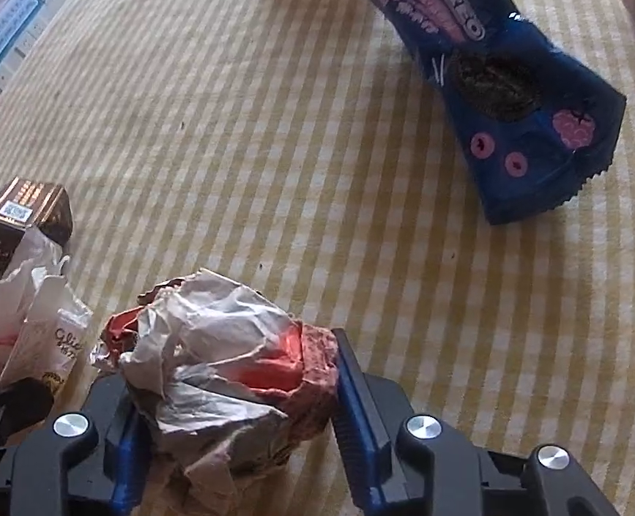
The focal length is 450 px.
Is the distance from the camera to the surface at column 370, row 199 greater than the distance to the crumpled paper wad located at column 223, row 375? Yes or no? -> Yes.
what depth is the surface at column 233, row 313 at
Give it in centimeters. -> 10.3 cm.
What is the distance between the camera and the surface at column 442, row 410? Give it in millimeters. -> 121 mm.
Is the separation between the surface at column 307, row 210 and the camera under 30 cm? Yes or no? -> Yes.
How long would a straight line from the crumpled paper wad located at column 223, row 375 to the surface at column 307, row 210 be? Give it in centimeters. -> 7.8 cm.
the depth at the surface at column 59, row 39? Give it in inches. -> 10.8 in.
